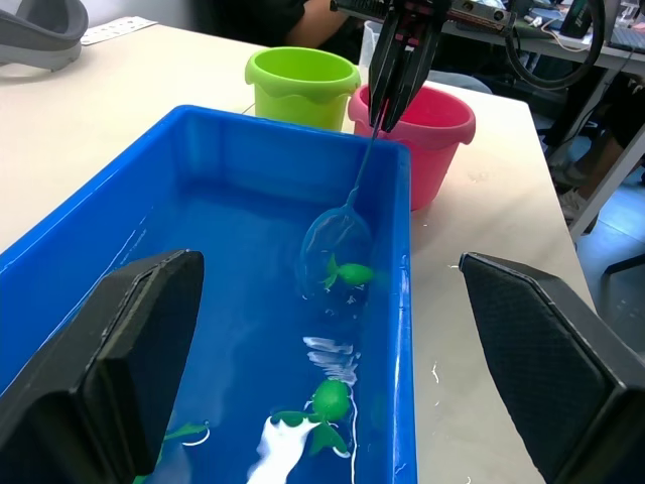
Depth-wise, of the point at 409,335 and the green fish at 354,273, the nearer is the point at 409,335.
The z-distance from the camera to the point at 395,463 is 12.7 cm.
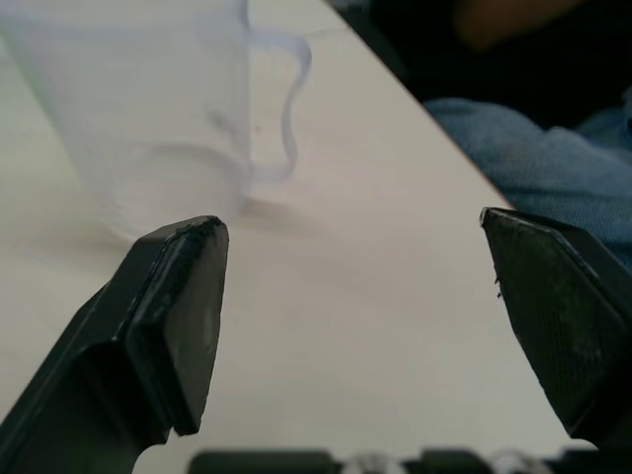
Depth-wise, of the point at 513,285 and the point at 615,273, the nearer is the point at 615,273.
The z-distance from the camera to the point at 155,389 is 6.1 cm.
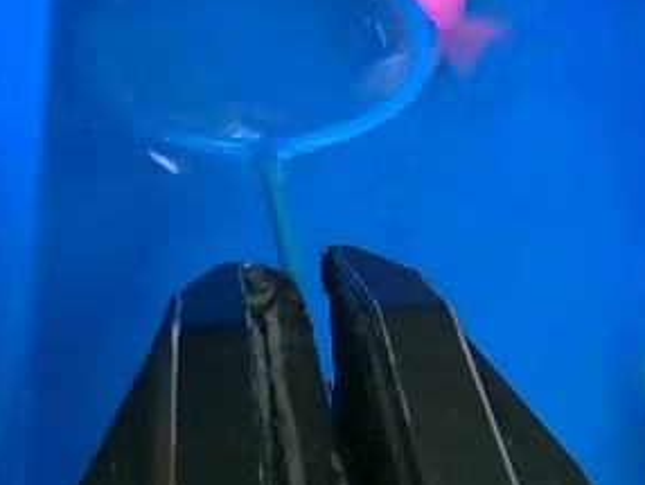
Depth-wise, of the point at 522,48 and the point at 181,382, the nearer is the point at 181,382.
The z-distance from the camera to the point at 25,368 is 10.1 cm.
